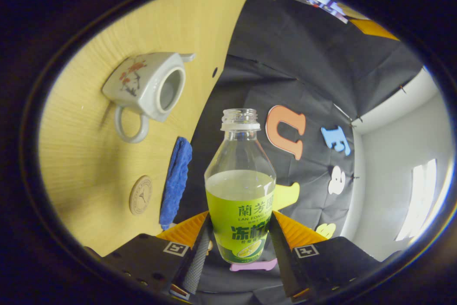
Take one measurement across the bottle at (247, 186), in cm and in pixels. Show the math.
Actual span ≈ 5.4 cm
Edges: (205, 186), (274, 186)
Span in pixels = 274 - 205 = 69 px
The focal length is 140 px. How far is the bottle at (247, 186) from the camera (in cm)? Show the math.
Depth = focal length * actual span / span in pixels = 140 * 5.4 / 69 = 11.0 cm
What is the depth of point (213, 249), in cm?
57.9
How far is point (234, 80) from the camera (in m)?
0.63
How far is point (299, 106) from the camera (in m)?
0.73
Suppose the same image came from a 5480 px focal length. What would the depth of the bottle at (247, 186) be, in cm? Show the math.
Depth = focal length * actual span / span in pixels = 5480 * 5.4 / 69 = 428.9 cm
